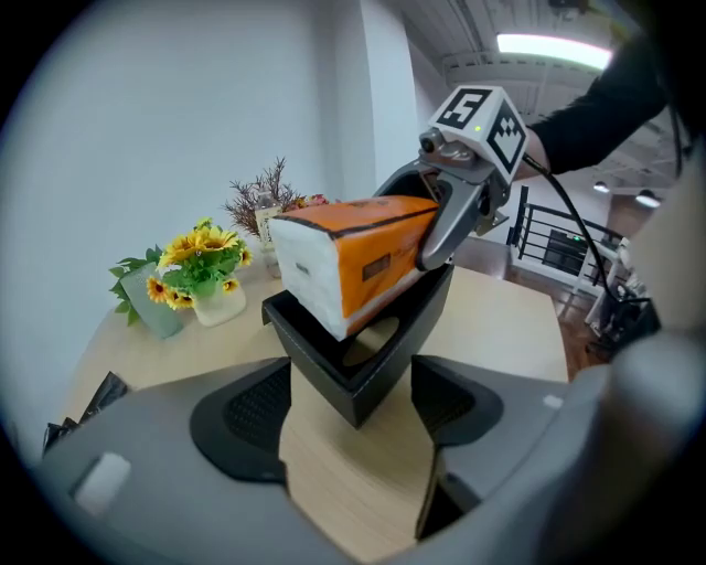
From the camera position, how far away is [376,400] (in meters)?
0.127

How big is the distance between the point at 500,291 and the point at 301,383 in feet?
1.327

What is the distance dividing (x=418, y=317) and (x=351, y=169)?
0.996 m

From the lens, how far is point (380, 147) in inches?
28.99

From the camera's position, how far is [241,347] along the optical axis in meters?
0.220

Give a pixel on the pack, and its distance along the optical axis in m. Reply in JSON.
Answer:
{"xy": [353, 259], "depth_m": 0.083}

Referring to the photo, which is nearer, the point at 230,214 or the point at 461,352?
the point at 461,352

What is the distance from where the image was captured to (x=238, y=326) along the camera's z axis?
25.9 cm

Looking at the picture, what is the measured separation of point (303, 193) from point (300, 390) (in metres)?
0.900

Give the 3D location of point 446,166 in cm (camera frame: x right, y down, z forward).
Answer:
(9.8, -11.7, 13.9)

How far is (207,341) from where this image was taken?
22.5 cm

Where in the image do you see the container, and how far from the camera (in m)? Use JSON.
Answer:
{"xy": [353, 381], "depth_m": 0.089}

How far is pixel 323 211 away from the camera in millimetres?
105

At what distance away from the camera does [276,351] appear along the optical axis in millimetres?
216

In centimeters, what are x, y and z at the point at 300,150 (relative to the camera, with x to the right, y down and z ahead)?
(-25.9, -66.2, 71.0)

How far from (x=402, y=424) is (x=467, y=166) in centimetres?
25.6

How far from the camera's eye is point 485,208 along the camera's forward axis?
135mm

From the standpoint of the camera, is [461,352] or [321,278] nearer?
[321,278]

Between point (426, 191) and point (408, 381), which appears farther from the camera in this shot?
point (426, 191)
